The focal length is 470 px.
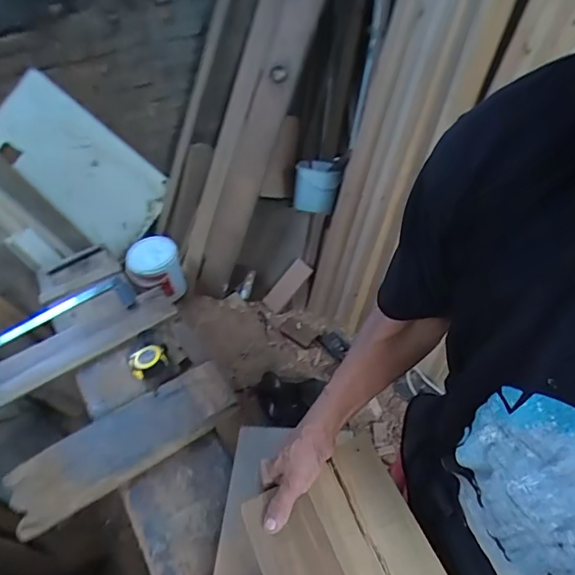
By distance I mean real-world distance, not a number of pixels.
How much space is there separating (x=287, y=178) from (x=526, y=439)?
1.776 m

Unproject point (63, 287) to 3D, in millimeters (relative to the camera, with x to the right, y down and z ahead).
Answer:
(-533, -1, 1104)

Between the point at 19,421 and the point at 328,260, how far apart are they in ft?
3.729

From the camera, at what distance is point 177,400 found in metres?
0.856

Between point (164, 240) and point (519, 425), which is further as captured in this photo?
point (164, 240)

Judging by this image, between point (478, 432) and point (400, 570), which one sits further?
point (400, 570)

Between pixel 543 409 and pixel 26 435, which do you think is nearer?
pixel 543 409

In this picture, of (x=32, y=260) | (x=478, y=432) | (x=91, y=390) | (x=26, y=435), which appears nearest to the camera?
(x=478, y=432)

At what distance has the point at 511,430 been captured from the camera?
309 mm

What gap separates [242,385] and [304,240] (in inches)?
24.52

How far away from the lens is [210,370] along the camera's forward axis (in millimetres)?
898

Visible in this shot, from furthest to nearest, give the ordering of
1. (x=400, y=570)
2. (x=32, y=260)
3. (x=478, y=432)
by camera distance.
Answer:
(x=32, y=260)
(x=400, y=570)
(x=478, y=432)

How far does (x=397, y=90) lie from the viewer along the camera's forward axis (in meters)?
1.482

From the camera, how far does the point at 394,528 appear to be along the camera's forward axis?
0.560 m

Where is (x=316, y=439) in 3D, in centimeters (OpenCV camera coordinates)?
(3.6, 18.8, 57.4)

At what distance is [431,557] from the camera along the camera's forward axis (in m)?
0.540

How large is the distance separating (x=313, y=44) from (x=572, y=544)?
7.195 ft

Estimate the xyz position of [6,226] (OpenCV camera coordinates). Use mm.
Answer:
(-838, -181, 1388)

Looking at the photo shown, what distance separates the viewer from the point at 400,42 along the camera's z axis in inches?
57.43

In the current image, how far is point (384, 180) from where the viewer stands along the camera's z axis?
5.144 ft

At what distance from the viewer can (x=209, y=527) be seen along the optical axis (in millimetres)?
718

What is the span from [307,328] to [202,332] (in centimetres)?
39.8

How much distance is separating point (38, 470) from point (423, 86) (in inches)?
54.47
